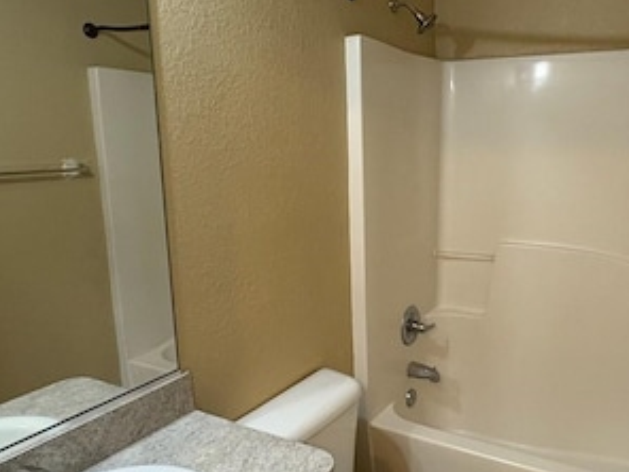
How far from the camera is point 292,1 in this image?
150 cm

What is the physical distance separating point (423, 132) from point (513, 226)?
552mm

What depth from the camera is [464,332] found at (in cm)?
226

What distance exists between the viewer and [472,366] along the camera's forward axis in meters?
2.23

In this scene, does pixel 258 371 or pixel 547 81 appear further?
pixel 547 81

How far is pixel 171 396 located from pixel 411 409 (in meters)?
1.19

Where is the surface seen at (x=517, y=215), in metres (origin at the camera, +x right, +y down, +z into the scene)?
(0.88, -0.09, 2.13)

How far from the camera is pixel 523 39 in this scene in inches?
80.4

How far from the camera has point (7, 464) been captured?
106 cm

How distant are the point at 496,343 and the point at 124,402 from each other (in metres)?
1.53

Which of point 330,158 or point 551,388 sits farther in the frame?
point 551,388

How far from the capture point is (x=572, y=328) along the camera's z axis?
2009mm

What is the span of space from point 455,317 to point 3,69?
1825 millimetres

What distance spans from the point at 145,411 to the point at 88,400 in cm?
12

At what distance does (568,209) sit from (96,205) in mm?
1685

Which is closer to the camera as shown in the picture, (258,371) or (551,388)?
(258,371)

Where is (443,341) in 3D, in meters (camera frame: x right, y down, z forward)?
(0.59, 0.47, 2.28)

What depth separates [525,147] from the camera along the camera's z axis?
2.07 m

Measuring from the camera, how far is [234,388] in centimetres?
148

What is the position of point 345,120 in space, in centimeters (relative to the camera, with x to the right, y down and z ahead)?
(12, -38, 174)

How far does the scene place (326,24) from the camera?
163 cm

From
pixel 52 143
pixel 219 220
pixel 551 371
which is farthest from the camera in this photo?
pixel 551 371

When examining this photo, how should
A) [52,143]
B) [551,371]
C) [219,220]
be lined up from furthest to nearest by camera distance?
[551,371] → [219,220] → [52,143]
